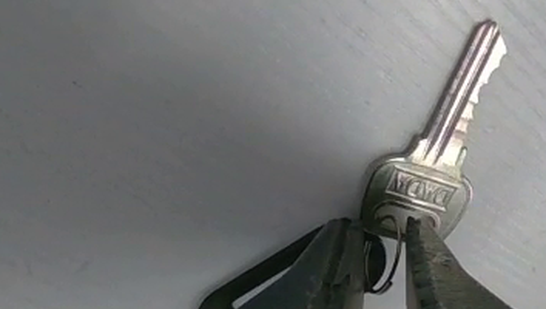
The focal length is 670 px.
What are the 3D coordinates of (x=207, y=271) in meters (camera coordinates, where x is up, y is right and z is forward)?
(-0.026, -0.014, 0.157)

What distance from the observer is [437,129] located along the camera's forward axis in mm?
143

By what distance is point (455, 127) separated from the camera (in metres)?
0.14

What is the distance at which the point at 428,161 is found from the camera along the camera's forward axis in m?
0.15

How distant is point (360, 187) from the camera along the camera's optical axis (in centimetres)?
15.0

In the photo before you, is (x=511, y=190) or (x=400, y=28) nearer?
(x=400, y=28)

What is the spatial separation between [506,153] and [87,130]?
8.9cm

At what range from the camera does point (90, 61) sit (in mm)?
131

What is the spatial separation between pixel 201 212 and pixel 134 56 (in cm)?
3.7

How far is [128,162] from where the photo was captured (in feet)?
0.47

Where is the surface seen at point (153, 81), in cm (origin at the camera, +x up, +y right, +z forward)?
(1.4, -2.2, 13.4)

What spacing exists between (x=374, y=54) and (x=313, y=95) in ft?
0.05

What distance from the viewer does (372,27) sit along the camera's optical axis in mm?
131

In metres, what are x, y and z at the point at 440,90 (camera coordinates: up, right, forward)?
(0.014, 0.036, 0.139)

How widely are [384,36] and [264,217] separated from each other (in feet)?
0.16

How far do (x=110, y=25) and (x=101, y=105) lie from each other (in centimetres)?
1.6

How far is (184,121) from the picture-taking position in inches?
5.45

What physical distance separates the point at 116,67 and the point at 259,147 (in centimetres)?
3.2

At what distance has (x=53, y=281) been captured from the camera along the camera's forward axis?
0.15 metres

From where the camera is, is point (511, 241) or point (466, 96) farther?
point (511, 241)
